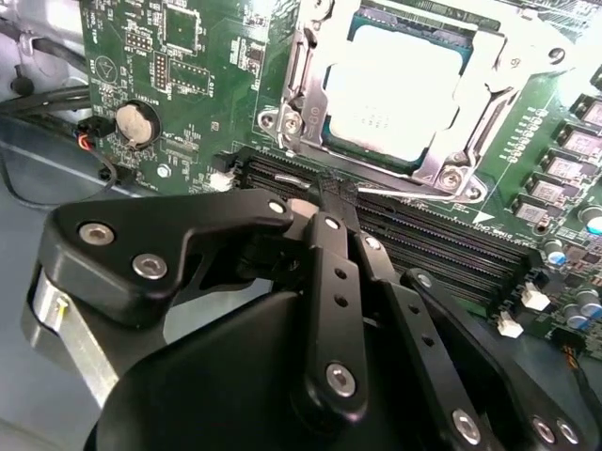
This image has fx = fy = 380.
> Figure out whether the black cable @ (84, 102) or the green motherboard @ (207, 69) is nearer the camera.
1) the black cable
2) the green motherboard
2
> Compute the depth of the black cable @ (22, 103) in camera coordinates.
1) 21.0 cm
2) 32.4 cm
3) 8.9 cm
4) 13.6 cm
1
